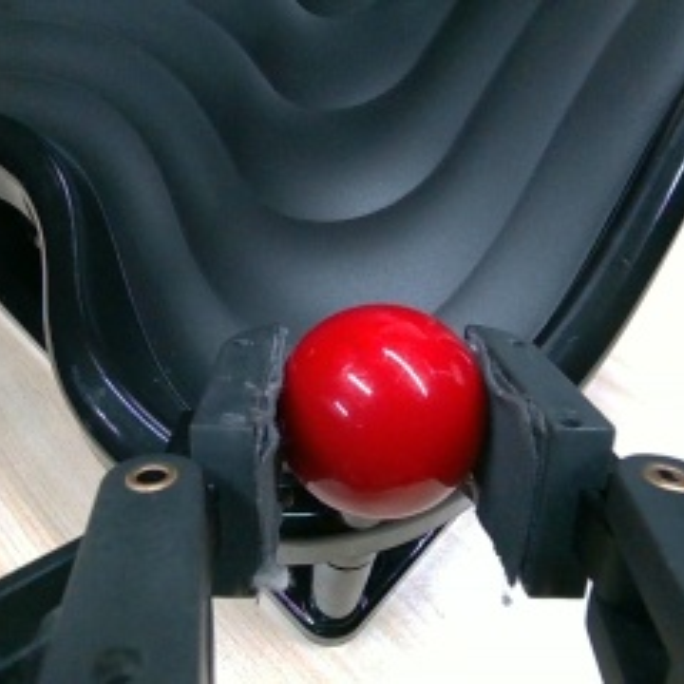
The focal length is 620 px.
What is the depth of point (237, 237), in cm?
16.7
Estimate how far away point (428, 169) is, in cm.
16.2
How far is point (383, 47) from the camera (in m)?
0.17
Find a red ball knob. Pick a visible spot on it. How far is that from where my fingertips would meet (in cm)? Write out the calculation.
Where the fingertips would meet: at (367, 377), depth ≈ 11.2 cm
Red ball knob: at (383, 394), depth ≈ 7.9 cm
Forward = object depth − fingertip depth = 7.9 − 11.2 = -3.3 cm
Right of the fingertips ≈ -0.1 cm
Down from the fingertips ≈ 0.0 cm
Distance = √(forward² + right² + down²) = √((-3.3)² + (-0.1)² + 0.0²) = 3.3 cm
